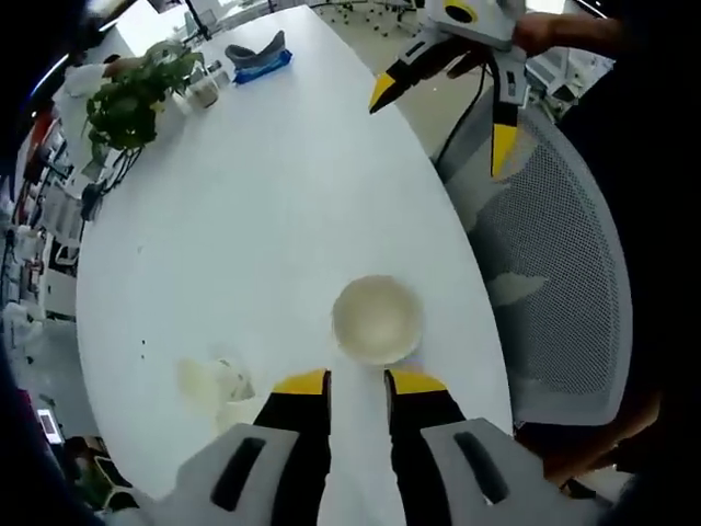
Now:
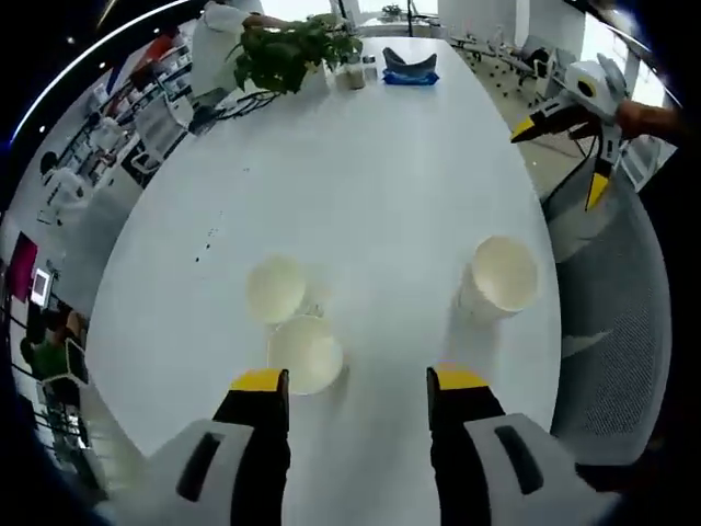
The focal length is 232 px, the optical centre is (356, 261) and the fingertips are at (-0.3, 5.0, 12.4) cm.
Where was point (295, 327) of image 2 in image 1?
[228, 414]
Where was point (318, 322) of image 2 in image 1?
[240, 407]
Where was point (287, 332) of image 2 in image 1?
[226, 419]
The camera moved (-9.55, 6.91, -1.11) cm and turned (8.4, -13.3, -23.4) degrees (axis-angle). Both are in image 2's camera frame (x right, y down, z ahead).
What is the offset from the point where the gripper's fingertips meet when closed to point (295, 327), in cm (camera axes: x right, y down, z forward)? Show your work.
Match in image 1: (228, 414)
Lens distortion: too large to triangulate
Depth ~ 19.9 cm
Right of the camera ~ -5.6 cm
Down from the camera ~ 5.9 cm
From the fingertips = (right, down, depth) - fingertips = (-5.6, 5.9, 19.9) - (-0.3, 5.0, 12.4) = (-5.3, 0.9, 7.5) cm
Would the fingertips close on that exact spot? no
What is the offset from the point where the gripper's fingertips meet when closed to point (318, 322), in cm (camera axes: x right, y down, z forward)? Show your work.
Match in image 1: (240, 407)
Lens distortion: too large to triangulate
Depth ~ 19.9 cm
Right of the camera ~ -3.4 cm
Down from the camera ~ 5.4 cm
From the fingertips = (right, down, depth) - fingertips = (-3.4, 5.4, 19.9) - (-0.3, 5.0, 12.4) = (-3.1, 0.4, 7.5) cm
Would the fingertips close on that exact spot? no
